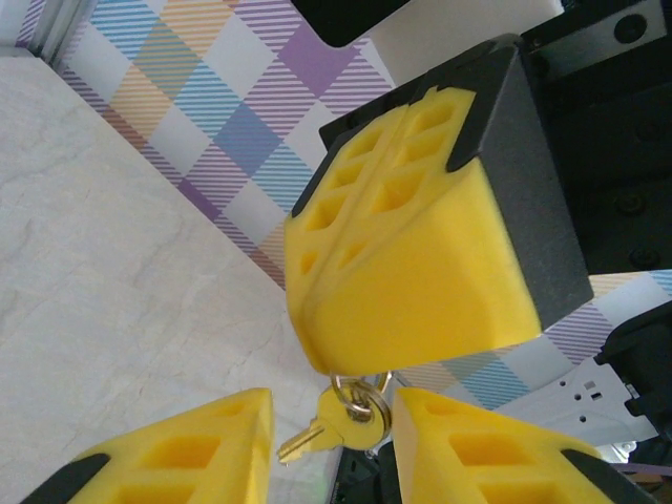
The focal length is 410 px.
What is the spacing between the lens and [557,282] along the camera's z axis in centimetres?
7.9

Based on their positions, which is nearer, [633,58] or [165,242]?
[633,58]

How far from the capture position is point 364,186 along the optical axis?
0.274 feet

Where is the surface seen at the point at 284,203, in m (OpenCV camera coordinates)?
(-0.078, -0.086, 0.706)

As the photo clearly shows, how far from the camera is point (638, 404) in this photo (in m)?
0.326

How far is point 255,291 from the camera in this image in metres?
0.642

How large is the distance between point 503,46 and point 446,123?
0.094 ft

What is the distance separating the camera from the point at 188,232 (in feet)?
2.030

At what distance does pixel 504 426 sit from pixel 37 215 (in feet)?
1.744

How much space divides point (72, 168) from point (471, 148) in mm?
601

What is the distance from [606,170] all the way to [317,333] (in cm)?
8.4

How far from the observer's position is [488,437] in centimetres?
7.0

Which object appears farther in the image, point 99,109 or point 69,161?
point 99,109

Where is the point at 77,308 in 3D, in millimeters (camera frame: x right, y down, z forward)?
(-262, 57, 423)

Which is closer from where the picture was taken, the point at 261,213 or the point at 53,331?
the point at 53,331

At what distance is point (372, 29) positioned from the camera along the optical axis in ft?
0.398

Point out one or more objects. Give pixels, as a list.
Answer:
- small brass key [335, 426]
- split ring [362, 396]

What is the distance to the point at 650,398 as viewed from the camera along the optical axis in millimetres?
323
